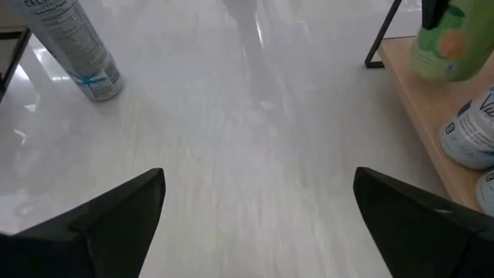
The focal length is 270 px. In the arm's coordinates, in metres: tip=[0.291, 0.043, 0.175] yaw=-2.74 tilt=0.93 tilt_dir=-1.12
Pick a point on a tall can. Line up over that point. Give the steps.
Tall can: pixel (51, 11)
Where the gripper would land: (261, 257)
Offset right in the image ~ -0.189 m
Offset up in the image ~ 0.191 m
Image right, in the arm's axes = (cos(yaw), sin(yaw)) = (cos(-2.74), sin(-2.74)) = (-0.920, -0.391)
Image up, in the arm's axes = (-sin(yaw), cos(yaw)) = (0.391, -0.920)
Move = offset right * image right + offset up * image up = -0.189 * (-0.920, -0.391) + 0.191 * (0.391, -0.920) = (0.249, -0.102) m
New position = tip + move = (0.291, 0.043) + (0.249, -0.102) = (0.540, -0.059) m
Length of the move = sqrt(0.249**2 + (-0.102)**2) = 0.269 m
Already lined up (within 0.02 m)? 0.269 >= 0.02, so no
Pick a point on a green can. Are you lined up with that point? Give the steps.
Green can: pixel (452, 47)
Where the gripper would land: (261, 257)
Offset right in the image ~ 0.190 m
Offset up in the image ~ 0.167 m
Image right, in the arm's axes = (cos(yaw), sin(yaw)) = (cos(-2.74), sin(-2.74)) = (-0.920, -0.391)
Image up, in the arm's axes = (-sin(yaw), cos(yaw)) = (0.391, -0.920)
Move = offset right * image right + offset up * image up = 0.190 * (-0.920, -0.391) + 0.167 * (0.391, -0.920) = (-0.110, -0.228) m
New position = tip + move = (0.291, 0.043) + (-0.110, -0.228) = (0.181, -0.185) m
Length of the move = sqrt((-0.110)**2 + (-0.228)**2) = 0.253 m
Lined up (within 0.02 m)? 0.253 >= 0.02, so no
